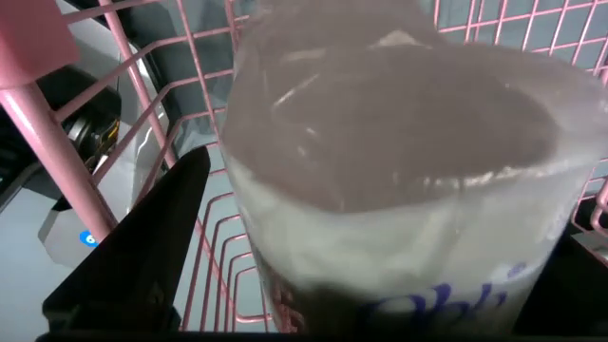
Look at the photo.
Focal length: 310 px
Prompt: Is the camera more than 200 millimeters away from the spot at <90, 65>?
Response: Yes.

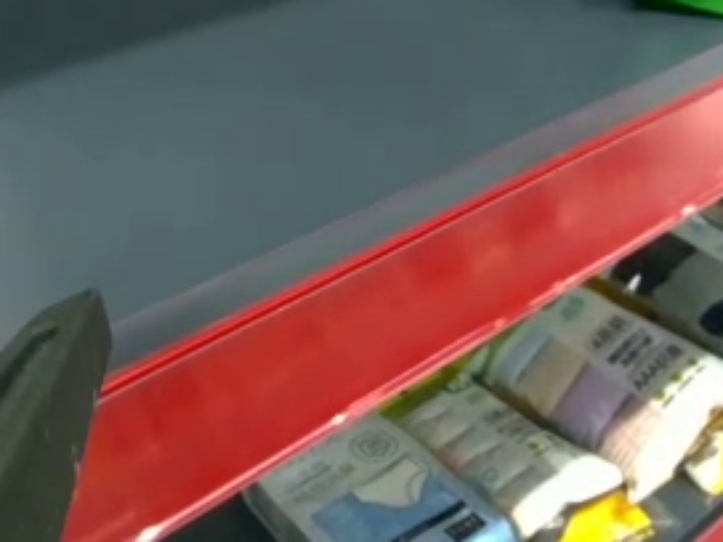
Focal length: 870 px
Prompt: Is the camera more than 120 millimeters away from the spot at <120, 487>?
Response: Yes.

